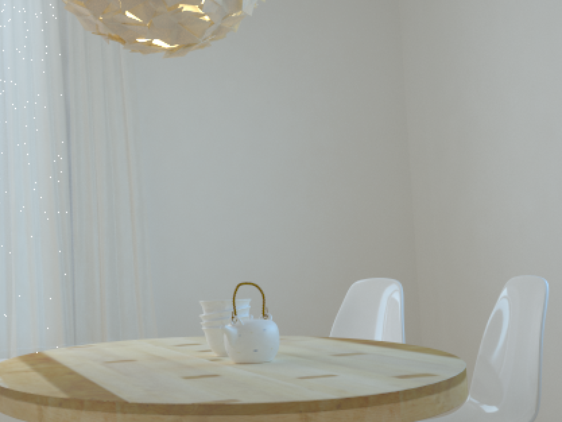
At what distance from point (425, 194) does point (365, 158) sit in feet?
1.15

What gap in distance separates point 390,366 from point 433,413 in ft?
1.36

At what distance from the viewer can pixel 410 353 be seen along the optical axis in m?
3.16

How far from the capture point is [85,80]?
5.52 meters

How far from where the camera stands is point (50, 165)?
17.8 feet

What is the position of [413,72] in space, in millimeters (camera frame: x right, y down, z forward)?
(663, -698, 5974)

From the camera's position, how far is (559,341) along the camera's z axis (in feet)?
15.6

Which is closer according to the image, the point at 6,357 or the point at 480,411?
the point at 480,411

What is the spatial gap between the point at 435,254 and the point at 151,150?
57.6 inches

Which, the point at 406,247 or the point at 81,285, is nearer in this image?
the point at 81,285

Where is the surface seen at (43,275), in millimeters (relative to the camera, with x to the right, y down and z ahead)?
(-1072, 291, 5391)

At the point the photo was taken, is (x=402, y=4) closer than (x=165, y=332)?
No

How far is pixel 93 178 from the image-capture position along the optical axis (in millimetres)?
5512

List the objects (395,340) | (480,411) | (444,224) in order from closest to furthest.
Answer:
(480,411)
(395,340)
(444,224)

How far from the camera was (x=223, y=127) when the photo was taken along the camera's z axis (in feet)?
19.0

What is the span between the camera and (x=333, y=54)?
235 inches

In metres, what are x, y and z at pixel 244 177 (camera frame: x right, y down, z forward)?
(-0.18, -0.17, 5.80)

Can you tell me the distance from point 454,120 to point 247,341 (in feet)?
8.87

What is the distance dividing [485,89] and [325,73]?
3.27 ft

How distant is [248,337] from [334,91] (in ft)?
9.92

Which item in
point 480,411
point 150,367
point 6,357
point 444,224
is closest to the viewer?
point 150,367

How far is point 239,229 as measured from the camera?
5781 mm

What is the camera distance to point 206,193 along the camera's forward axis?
18.9 feet
